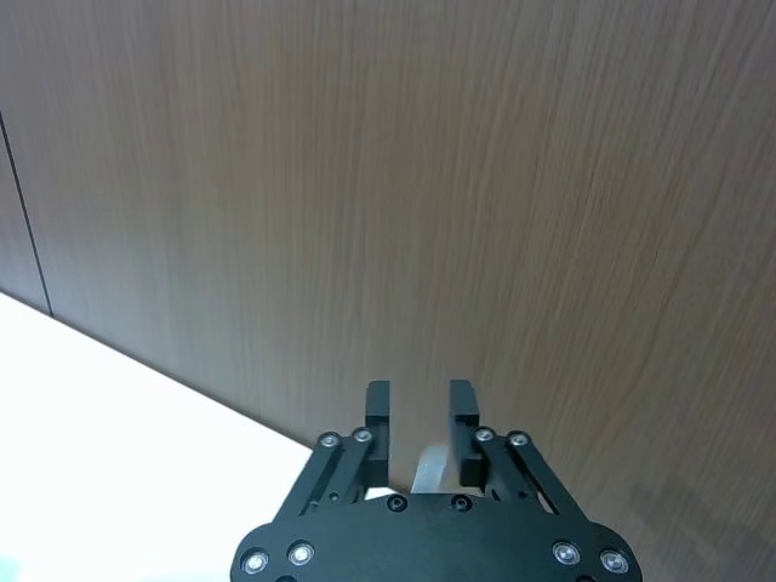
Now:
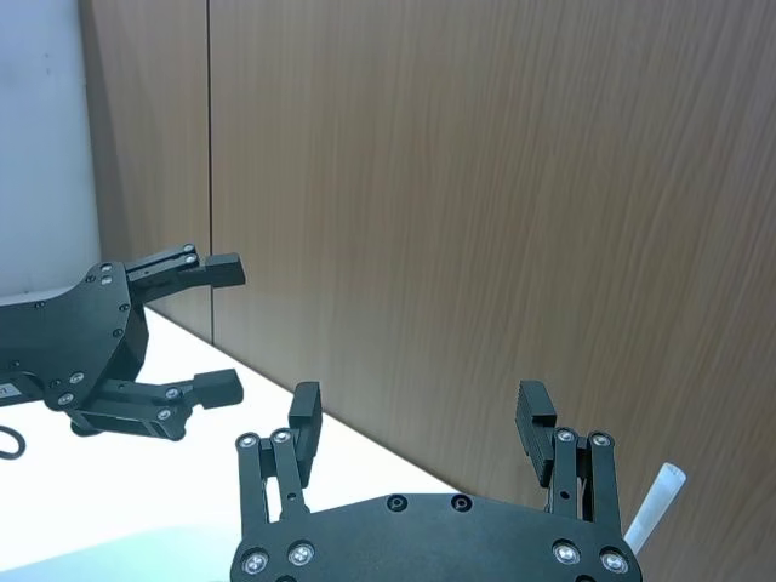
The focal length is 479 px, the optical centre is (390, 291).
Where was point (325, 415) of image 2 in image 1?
[180, 386]
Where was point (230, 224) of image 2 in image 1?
[37, 171]
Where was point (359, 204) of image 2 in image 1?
[173, 141]
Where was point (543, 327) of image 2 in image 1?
[387, 281]
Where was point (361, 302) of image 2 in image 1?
[196, 259]
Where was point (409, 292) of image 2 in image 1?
[243, 246]
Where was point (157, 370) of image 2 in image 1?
out of view
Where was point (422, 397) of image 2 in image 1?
[275, 362]
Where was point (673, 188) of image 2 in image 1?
[509, 111]
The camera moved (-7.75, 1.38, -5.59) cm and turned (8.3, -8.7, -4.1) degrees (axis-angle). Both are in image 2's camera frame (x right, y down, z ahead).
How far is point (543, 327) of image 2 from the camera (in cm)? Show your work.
Same point in image 1: (387, 281)
Lens distortion: small
Corrected for the turn = (387, 281) rotated by (-8.3, 8.7, 4.1) degrees = (459, 353)
Parallax in x = 459 - 543 = -84 px
Pixels from centre = 459 - 390 = 69 px
Depth = (focal length · move right - pixels from centre · move ahead) / parallax = (479 · (-7.75) - 69 · (-5.59)) / (-84) = (-3712.25 - (-385.71)) / (-84) = -3326.54 / (-84) = 39.6 cm
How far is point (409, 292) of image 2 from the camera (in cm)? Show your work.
Same point in image 1: (243, 246)
Lens distortion: small
Corrected for the turn = (243, 246) rotated by (-8.3, 8.7, 4.1) degrees = (321, 308)
Parallax in x = 321 - 409 = -88 px
Pixels from centre = 321 - 390 = -69 px
Depth = (focal length · move right - pixels from centre · move ahead) / parallax = (479 · (-7.75) - (-69) · (-5.59)) / (-88) = (-3712.25 - 385.71) / (-88) = -4097.96 / (-88) = 46.6 cm
